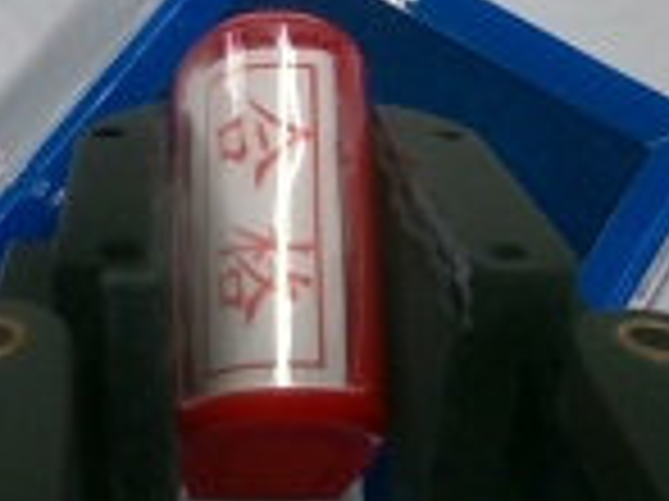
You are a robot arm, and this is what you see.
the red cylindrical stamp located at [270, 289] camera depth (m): 0.095
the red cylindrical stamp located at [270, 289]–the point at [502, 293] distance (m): 0.023
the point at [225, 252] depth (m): 0.096
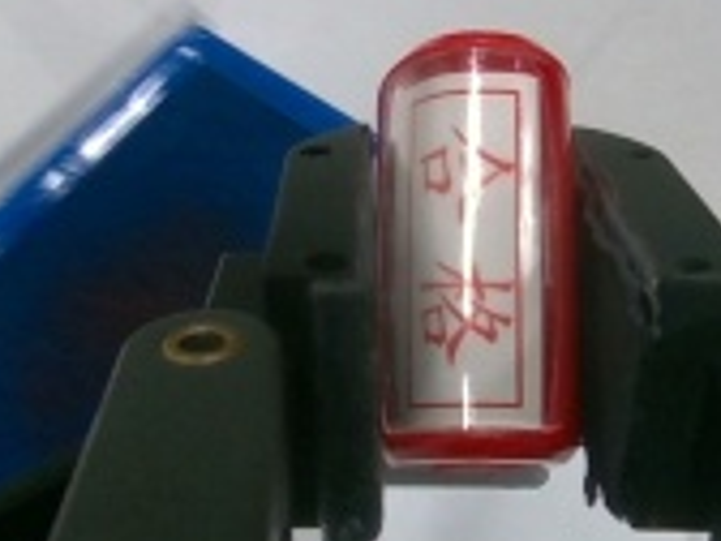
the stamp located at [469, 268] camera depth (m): 0.097
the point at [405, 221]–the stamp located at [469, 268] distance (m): 0.009
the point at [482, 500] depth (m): 0.197
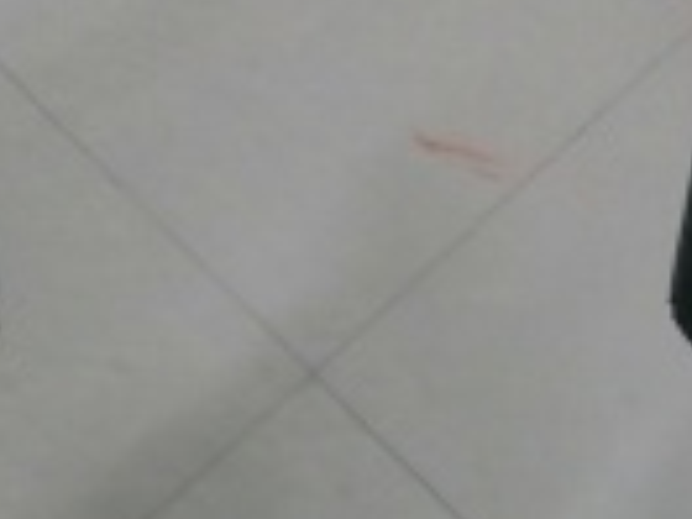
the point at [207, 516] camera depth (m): 0.141
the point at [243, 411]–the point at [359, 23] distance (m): 0.066
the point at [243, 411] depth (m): 0.148
